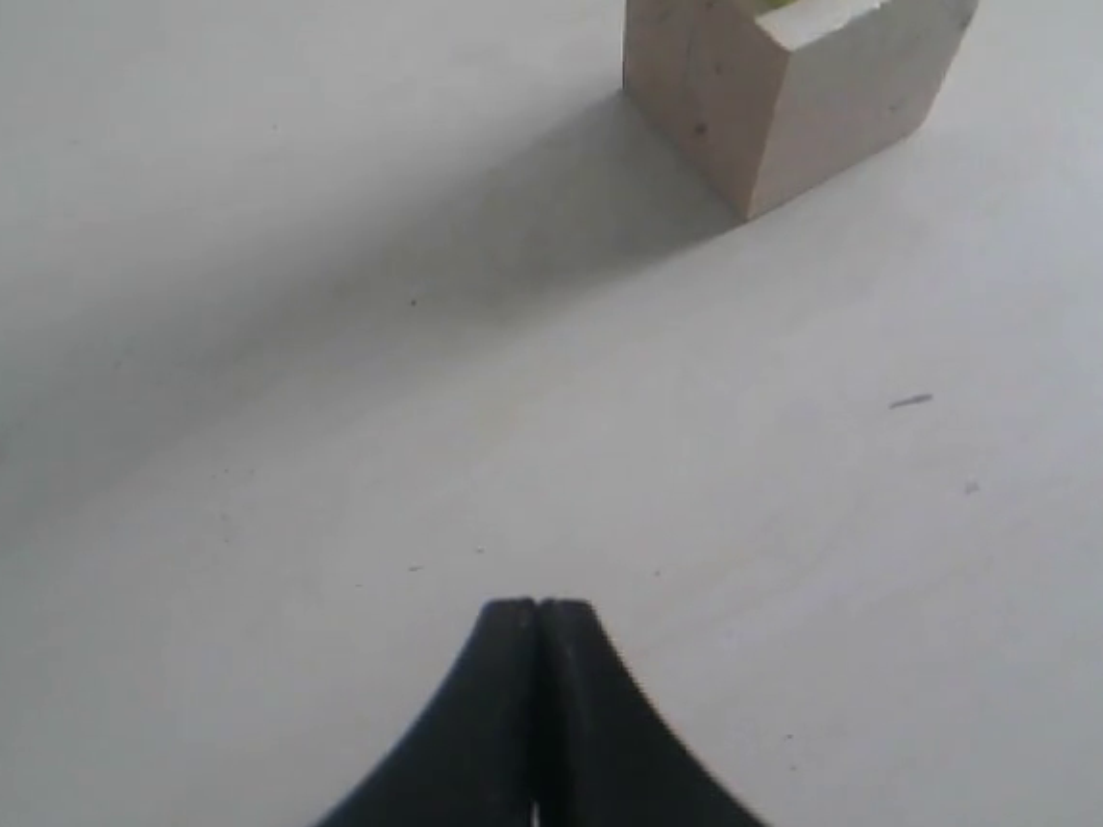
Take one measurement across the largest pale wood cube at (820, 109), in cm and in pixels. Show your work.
Physical size ~ 9.9 cm
Endpoints: (642, 109), (929, 109)
Apparent size = 929 - 642 = 287 px
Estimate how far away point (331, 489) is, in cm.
29.5
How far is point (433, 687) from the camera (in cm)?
26.8
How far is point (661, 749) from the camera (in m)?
0.08
